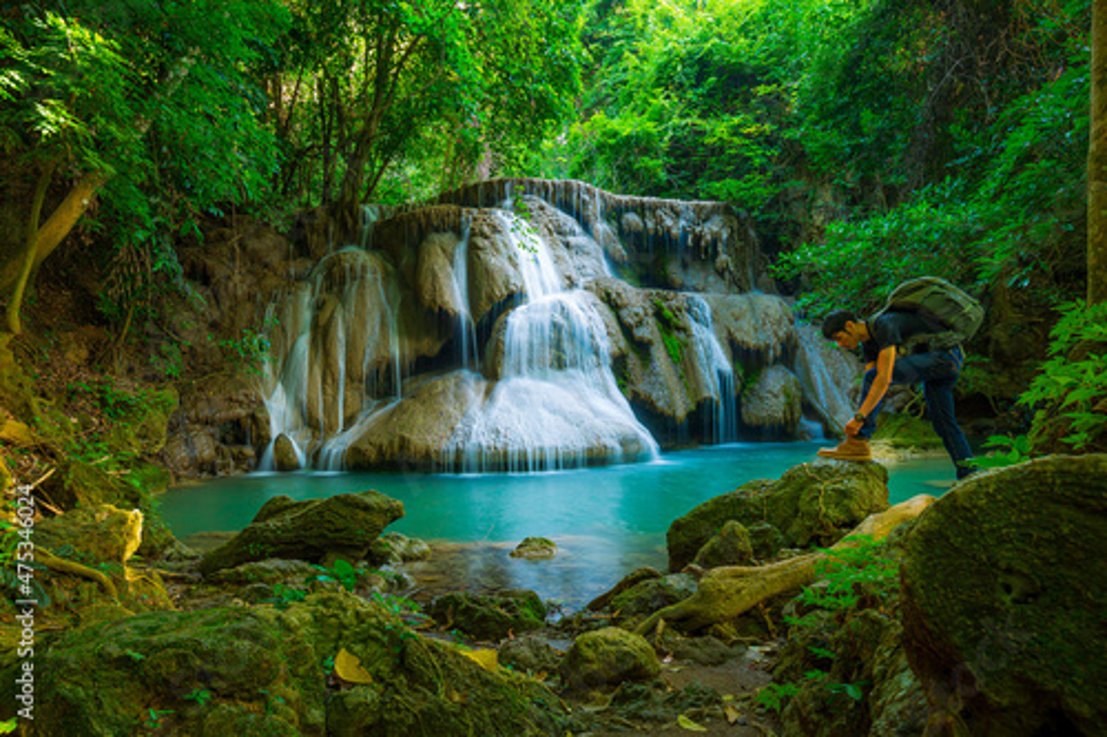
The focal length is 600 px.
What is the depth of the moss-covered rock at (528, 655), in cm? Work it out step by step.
Edges: (499, 646), (559, 660)
Real size ≈ 30.0 cm
Size in pixels = sqrt((559 - 499)^2 + (660 - 646)^2) = 62 px
Depth = focal length * real size / size in pixels = 600 * 30.0 / 62 = 290.3 cm
